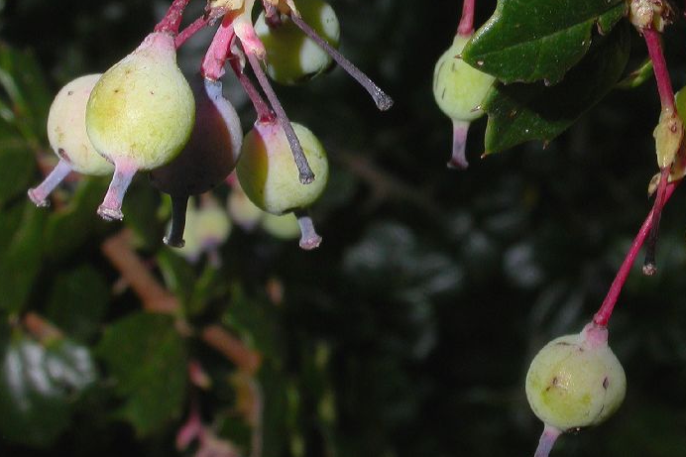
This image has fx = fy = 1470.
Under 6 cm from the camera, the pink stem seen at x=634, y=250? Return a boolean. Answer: False
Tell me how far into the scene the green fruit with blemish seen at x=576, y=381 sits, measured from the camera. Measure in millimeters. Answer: Around 108 mm.
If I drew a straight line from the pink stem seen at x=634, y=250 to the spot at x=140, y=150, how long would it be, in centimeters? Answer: Just about 3.7 cm.
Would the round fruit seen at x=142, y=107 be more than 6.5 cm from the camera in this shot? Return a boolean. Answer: True
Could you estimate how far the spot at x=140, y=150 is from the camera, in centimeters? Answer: The depth is 9.3 cm.
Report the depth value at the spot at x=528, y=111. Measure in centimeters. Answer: It's about 11.2 cm away.
